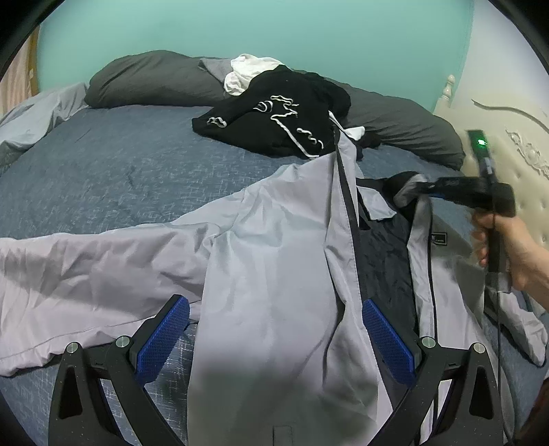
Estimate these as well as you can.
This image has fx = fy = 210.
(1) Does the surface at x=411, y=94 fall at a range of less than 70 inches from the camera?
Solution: yes
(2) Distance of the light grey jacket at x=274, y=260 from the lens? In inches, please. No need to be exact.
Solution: 7
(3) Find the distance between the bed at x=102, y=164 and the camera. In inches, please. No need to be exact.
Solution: 12
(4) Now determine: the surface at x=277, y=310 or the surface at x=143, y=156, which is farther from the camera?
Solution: surface at x=143, y=156
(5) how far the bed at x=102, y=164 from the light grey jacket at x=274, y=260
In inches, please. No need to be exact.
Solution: 15
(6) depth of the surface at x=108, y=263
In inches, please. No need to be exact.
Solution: 5
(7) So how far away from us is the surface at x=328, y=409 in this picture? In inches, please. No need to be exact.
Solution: 5
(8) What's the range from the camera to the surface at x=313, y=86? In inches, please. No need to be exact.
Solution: 20
